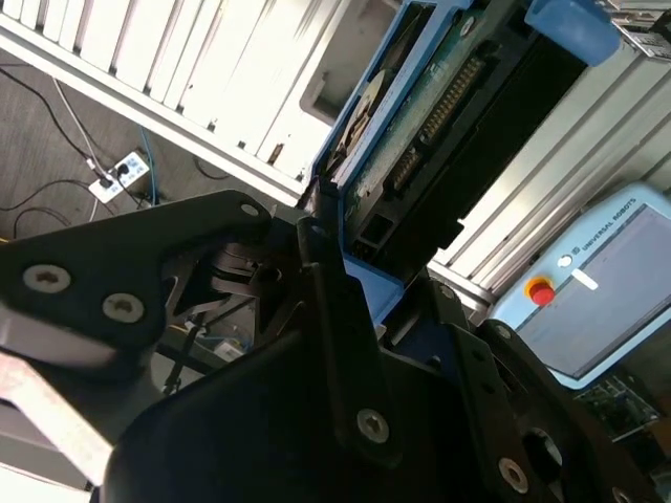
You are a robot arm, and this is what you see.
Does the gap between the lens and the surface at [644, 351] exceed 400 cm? No
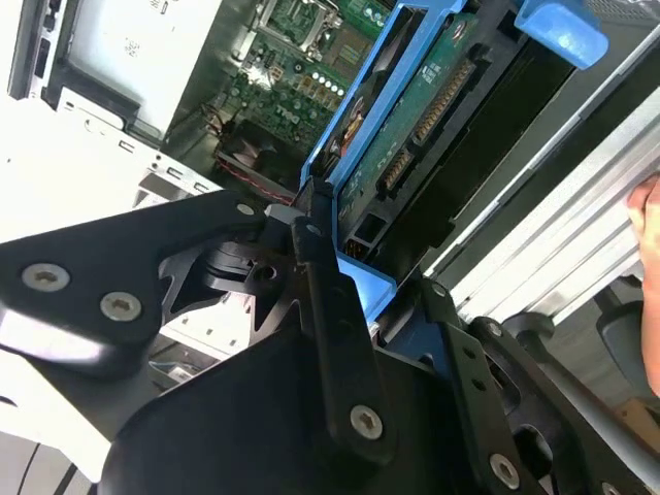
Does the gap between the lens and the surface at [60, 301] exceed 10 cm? No
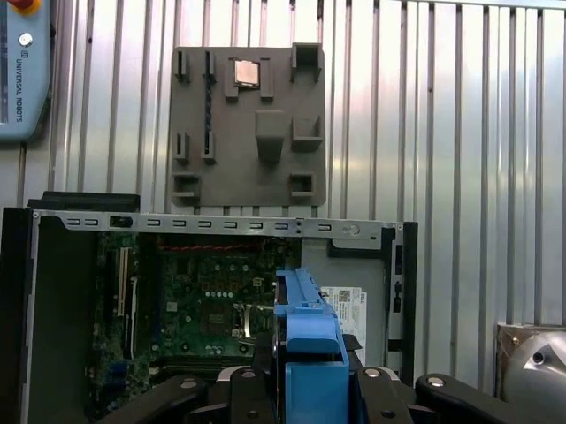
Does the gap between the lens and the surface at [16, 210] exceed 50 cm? No
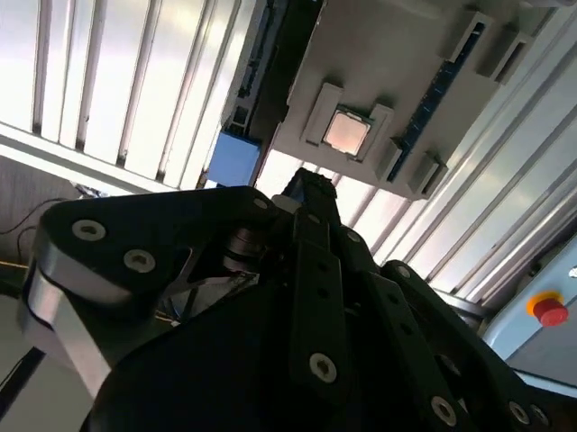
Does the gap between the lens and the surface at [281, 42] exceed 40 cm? No
